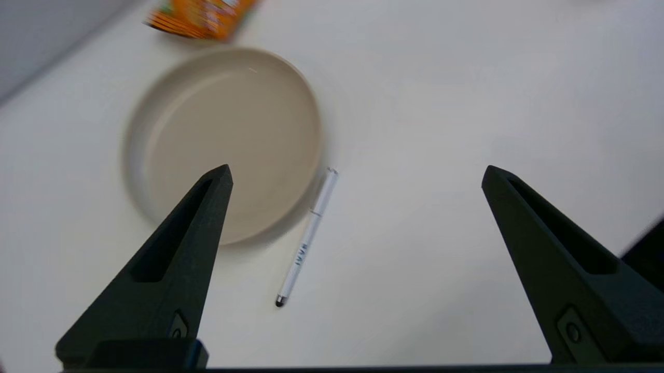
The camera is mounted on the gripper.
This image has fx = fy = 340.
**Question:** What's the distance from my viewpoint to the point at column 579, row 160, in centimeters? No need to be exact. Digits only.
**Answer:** 31

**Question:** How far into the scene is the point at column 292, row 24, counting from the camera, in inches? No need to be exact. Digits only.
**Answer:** 15

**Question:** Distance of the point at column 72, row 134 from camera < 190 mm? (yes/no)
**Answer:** No.

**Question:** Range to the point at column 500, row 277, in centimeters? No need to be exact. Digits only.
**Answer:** 29

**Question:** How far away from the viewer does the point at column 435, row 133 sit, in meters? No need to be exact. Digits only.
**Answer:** 0.33

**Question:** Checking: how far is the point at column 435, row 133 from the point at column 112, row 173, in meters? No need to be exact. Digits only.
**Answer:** 0.35

